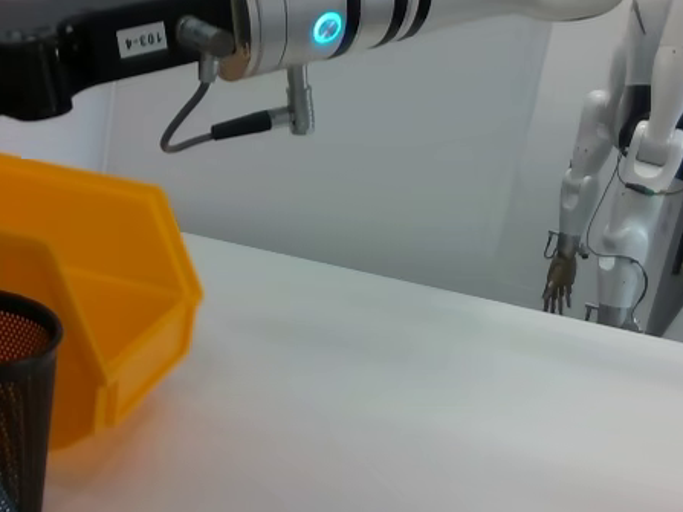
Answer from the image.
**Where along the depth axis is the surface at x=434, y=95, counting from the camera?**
88.5 cm.

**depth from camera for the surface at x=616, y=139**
226.9 cm.

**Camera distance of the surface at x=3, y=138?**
73.5 cm.

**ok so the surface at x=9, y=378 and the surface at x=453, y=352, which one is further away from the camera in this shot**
The surface at x=453, y=352.

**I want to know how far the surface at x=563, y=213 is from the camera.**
256.3 cm.

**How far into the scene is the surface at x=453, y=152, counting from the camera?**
89.8 cm.

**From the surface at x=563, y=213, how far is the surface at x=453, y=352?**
193.3 cm.

